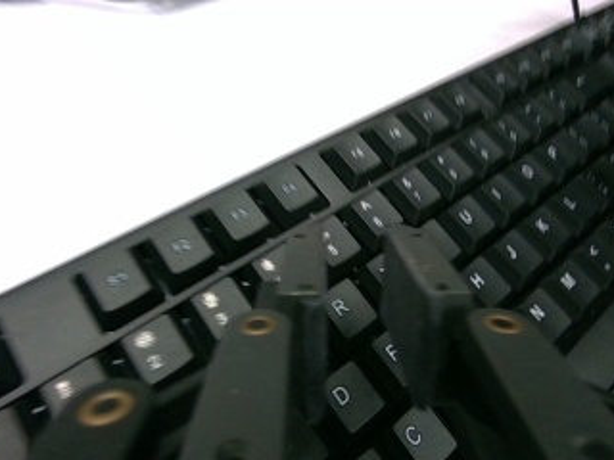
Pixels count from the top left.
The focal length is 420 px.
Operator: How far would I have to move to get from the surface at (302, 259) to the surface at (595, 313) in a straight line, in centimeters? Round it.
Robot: Around 11 cm, point to point.
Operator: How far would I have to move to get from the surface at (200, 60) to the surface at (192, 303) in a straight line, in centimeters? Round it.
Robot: Around 12 cm, point to point.
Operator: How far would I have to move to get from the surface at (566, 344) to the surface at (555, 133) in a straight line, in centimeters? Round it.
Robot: Around 9 cm, point to point.
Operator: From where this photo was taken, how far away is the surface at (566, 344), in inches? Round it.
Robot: Close to 5 in.
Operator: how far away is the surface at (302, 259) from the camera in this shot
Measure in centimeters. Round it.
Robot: Somewhere near 8 cm.
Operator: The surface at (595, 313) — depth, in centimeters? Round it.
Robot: Roughly 13 cm.
